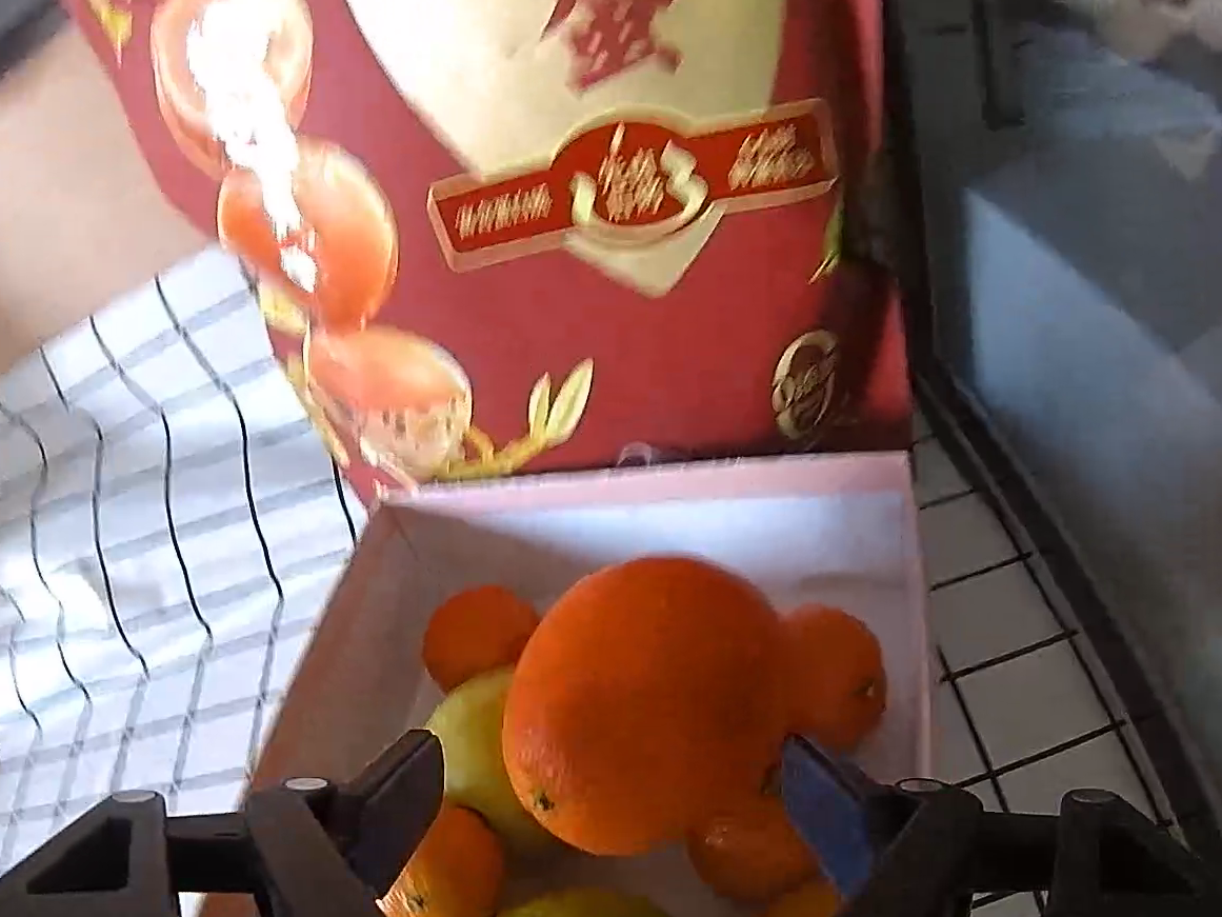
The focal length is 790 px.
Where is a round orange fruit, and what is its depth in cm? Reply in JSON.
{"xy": [648, 689], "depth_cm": 16.8}
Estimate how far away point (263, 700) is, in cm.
34.1
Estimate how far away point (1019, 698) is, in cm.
23.3
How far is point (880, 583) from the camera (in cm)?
27.1
